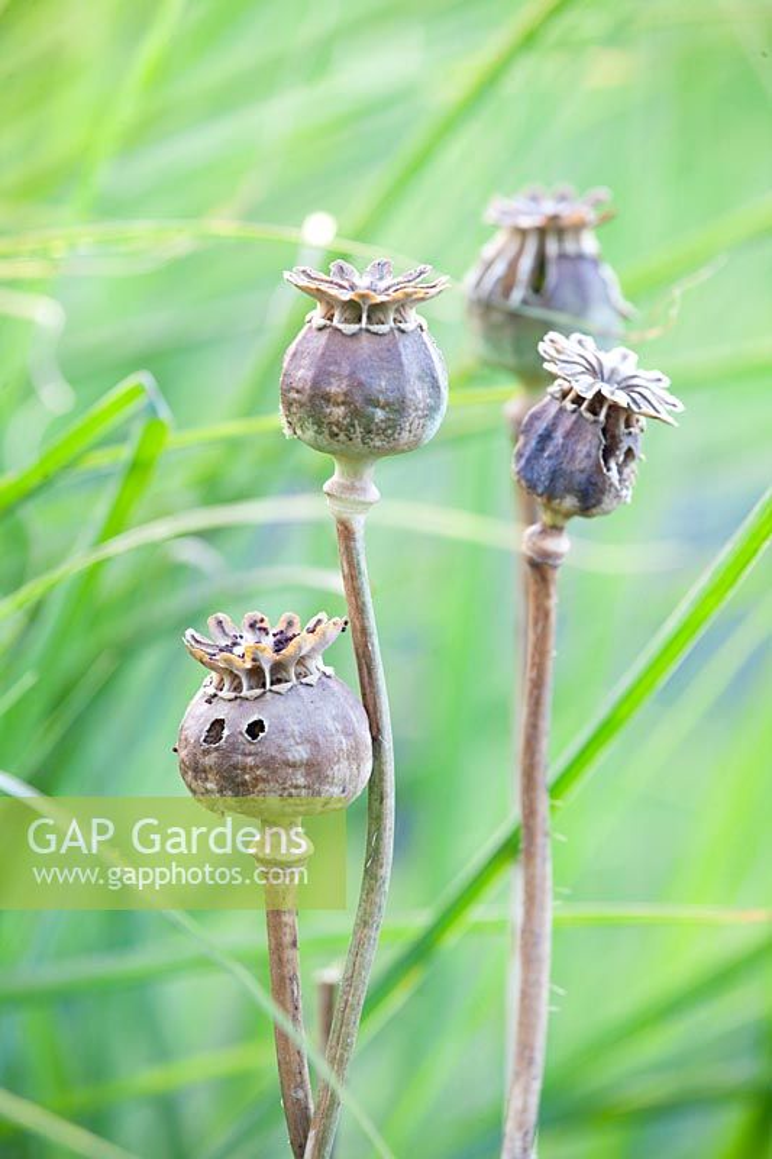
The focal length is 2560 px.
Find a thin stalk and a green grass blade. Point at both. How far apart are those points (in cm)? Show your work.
Thin stalk: at (520, 651), depth ≈ 58.3 cm
Green grass blade: at (136, 475), depth ≈ 57.1 cm
Difference across the image ≈ 9.5 cm
Depth difference = 58.3 - 57.1 = 1.2 cm
Straight-line distance = sqrt(difference across the image^2 + depth difference^2) = sqrt(9.5^2 + 1.2^2) = 9.6 cm
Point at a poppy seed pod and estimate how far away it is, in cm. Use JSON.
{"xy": [364, 364], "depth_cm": 43.9}
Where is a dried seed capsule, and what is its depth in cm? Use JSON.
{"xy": [273, 717], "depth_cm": 43.6}
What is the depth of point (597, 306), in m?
0.577
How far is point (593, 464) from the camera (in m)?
0.474
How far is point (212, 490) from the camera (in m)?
0.708
